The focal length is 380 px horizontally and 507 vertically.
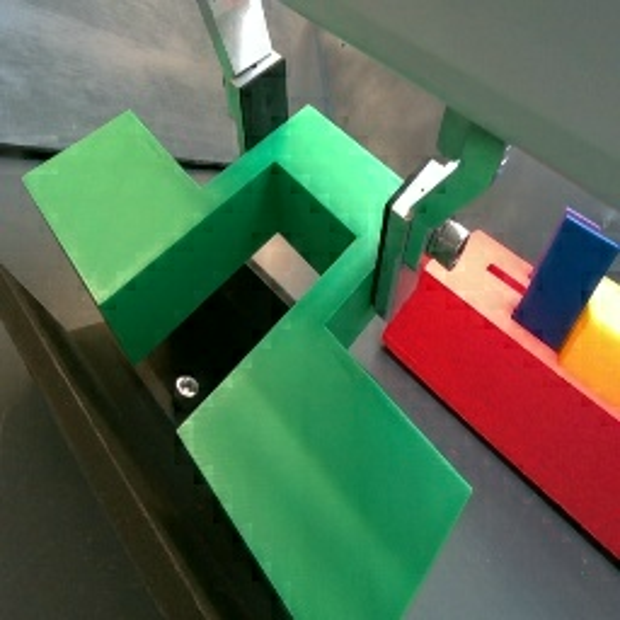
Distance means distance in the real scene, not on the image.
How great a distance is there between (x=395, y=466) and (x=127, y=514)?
65 mm

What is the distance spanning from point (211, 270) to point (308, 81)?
1.532 ft

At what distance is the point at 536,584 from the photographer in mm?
175

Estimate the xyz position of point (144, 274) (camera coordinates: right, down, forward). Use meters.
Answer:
(-0.054, -0.009, 0.128)

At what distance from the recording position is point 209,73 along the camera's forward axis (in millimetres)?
390

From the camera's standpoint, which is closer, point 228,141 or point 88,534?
point 88,534

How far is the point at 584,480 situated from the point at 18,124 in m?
0.380

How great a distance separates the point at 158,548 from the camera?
0.082m

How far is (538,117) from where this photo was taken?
0.061 meters

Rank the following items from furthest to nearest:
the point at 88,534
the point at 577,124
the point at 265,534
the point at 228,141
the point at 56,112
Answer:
the point at 228,141 → the point at 56,112 → the point at 88,534 → the point at 265,534 → the point at 577,124

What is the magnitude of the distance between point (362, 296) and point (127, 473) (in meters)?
0.078

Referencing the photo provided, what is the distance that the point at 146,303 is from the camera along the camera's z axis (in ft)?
0.439

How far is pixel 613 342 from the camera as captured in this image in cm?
20.4

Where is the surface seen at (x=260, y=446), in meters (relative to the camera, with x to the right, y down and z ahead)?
(-0.011, 0.026, 0.097)

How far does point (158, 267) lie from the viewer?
13.1 cm

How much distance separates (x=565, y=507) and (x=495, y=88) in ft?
0.739

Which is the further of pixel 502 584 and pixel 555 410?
pixel 555 410

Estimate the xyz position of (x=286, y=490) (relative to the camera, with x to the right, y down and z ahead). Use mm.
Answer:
(-4, 33, 92)

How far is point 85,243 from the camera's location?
13.0cm

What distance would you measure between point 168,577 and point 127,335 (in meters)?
0.073

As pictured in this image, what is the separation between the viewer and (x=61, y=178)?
0.143 m

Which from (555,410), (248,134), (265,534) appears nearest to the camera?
(265,534)

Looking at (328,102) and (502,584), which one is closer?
(502,584)
